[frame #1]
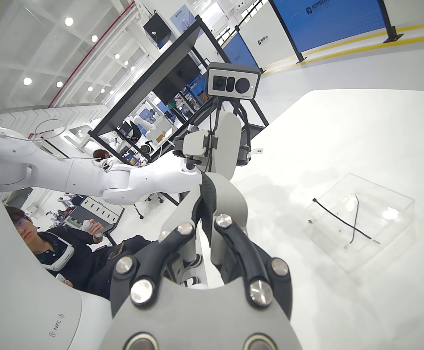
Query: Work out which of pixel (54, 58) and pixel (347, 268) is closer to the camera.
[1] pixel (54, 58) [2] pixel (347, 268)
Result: [2]
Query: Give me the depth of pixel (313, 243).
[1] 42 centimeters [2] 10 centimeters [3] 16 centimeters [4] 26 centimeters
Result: [4]
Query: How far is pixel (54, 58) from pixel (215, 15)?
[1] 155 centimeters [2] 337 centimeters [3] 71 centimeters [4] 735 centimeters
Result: [2]
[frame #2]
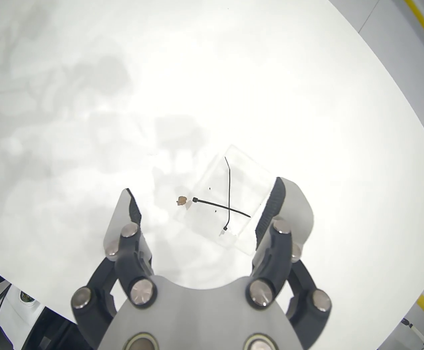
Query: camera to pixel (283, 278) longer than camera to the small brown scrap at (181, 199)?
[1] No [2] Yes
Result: [1]
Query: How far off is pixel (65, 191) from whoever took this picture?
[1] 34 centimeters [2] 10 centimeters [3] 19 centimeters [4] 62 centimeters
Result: [3]
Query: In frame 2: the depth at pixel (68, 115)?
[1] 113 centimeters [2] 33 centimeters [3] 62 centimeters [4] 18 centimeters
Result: [4]
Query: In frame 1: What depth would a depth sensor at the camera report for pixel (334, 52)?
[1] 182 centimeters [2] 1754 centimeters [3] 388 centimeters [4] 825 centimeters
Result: [1]
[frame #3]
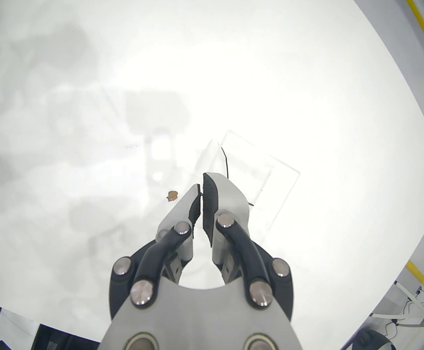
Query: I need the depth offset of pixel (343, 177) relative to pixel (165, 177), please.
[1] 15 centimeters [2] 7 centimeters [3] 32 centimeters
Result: [2]
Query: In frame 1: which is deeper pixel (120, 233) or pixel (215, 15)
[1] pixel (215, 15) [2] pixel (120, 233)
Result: [1]
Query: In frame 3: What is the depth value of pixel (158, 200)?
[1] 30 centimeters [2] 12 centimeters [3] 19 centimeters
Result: [3]
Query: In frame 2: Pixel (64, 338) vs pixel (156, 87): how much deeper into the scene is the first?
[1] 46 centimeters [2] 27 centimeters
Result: [2]
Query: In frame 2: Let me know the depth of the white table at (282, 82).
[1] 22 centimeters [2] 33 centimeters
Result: [1]
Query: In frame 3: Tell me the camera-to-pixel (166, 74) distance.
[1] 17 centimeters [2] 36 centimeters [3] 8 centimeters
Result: [1]
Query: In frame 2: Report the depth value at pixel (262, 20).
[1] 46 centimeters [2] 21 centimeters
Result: [2]
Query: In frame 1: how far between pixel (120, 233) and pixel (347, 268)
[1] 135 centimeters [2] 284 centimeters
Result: [2]
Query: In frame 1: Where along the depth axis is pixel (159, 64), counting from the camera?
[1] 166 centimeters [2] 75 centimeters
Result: [2]
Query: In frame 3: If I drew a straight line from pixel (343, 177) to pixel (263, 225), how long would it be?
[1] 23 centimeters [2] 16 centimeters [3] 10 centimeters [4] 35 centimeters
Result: [2]
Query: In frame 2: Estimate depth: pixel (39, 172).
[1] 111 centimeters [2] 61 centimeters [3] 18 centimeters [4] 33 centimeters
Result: [3]
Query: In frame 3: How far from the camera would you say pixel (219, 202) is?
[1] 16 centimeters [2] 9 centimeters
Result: [2]
